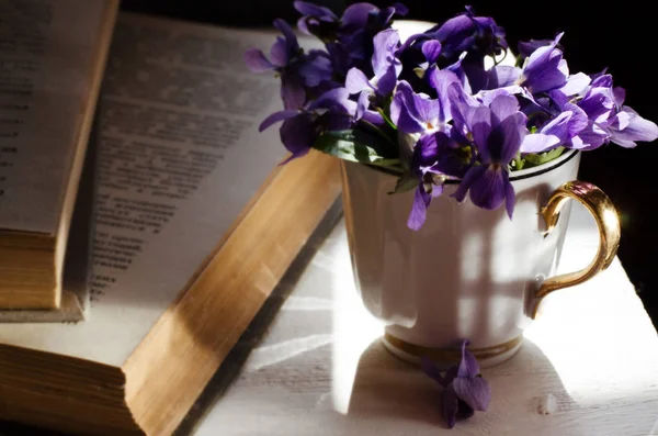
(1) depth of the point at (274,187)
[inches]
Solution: Depth: 20.7 inches.
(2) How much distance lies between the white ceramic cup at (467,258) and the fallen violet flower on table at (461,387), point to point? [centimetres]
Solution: Roughly 4.6 centimetres in a straight line.
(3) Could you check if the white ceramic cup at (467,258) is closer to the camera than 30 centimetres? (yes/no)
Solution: no
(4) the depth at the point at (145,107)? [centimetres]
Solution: Looks like 59.2 centimetres.
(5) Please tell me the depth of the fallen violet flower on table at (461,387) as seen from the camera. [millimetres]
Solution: Depth: 458 millimetres.
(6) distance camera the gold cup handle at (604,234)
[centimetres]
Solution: Somewhere near 44.2 centimetres.
